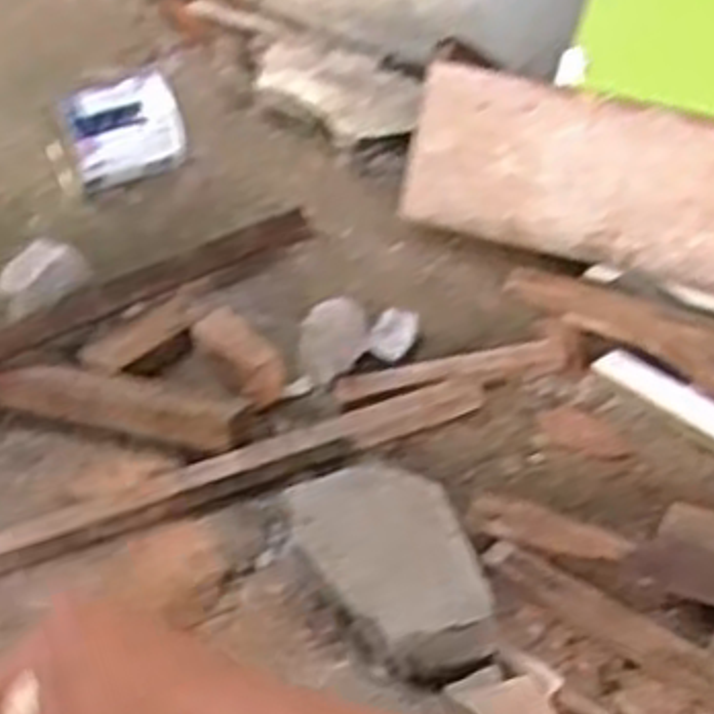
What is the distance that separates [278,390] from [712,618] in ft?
1.60

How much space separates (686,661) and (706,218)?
534mm

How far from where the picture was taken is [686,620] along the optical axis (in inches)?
44.96

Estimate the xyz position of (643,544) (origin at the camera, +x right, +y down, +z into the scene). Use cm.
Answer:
(25.9, 16.9, 118.5)

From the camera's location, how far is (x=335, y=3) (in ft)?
6.32

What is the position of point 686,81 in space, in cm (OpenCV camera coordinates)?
(38.1, -31.3, 159.1)

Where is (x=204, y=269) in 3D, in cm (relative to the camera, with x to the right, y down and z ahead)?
(-16.7, -9.2, 150.5)

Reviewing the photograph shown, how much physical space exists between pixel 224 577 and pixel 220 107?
757mm

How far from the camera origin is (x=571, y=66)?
1490 millimetres

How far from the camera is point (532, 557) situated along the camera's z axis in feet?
3.87

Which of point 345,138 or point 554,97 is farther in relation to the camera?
point 345,138

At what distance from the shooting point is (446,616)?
3.552 feet

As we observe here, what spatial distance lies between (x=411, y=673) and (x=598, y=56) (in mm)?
850

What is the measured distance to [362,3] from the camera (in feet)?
6.24

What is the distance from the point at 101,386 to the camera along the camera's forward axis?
51.84 inches

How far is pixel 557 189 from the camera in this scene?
4.881ft

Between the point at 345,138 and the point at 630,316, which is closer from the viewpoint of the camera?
the point at 630,316

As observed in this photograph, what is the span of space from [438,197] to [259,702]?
3.847 feet

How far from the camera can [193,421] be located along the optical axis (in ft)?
4.26

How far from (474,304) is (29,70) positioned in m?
0.74
